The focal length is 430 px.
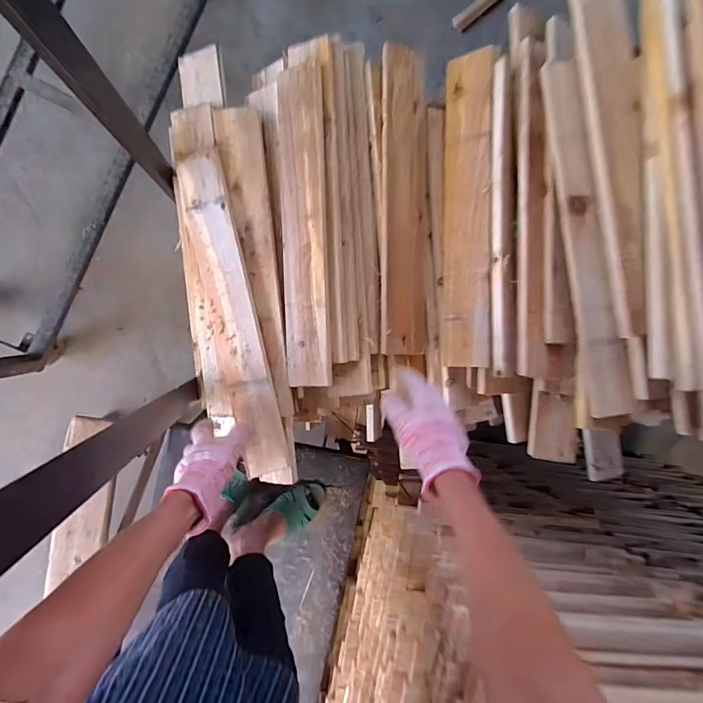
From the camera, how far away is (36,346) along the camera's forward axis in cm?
141.1

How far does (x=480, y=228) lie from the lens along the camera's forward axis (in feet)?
2.167

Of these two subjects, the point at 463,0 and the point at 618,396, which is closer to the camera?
the point at 618,396

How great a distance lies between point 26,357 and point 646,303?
62.82 inches

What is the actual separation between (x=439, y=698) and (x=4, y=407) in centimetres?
172.5

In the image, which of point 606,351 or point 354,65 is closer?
point 606,351

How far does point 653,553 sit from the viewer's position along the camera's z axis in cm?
87.4

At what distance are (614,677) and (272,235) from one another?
30.15 inches

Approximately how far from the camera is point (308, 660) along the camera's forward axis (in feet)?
3.412

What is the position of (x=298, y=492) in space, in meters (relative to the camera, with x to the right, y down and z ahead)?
(-0.126, 0.334, 1.010)

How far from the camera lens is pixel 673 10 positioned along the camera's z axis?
1.678 feet

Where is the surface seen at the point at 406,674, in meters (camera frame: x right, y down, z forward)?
(0.093, 0.541, 0.715)

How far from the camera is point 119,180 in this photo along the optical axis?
55.04 inches

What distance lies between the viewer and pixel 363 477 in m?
1.056

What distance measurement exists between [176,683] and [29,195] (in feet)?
5.366

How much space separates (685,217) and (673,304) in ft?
0.347

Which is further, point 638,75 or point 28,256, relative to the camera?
point 28,256

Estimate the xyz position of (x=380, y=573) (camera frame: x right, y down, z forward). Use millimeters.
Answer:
(63, 483, 929)

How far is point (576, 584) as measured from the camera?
0.698 m

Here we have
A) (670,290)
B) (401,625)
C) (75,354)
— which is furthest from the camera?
(75,354)

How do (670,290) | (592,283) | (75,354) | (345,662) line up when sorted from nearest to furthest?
1. (670,290)
2. (592,283)
3. (345,662)
4. (75,354)

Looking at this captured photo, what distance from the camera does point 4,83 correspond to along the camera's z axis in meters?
1.300

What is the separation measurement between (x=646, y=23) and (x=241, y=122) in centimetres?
55.9
